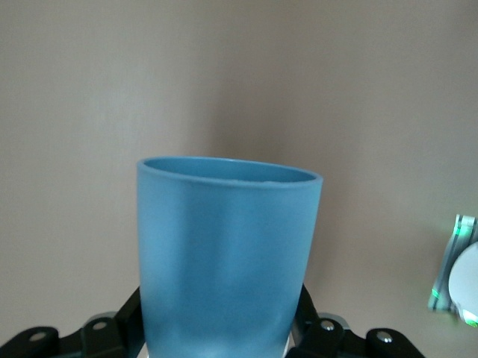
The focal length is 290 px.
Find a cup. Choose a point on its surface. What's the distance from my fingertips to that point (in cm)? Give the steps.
Where the fingertips would meet: at (223, 291), depth ≈ 16.4 cm
Cup: at (226, 225), depth ≈ 10.6 cm
Ahead = object depth - fingertip depth = 10.6 - 16.4 = -5.8 cm
Right of the fingertips ≈ 0.5 cm
Down from the fingertips ≈ -4.6 cm
Straight-line distance = √(ahead² + right² + down²) = √((-5.8)² + 0.5² + (-4.6)²) = 7.4 cm
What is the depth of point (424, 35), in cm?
43.8
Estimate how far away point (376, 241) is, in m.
0.492
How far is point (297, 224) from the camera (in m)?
0.122
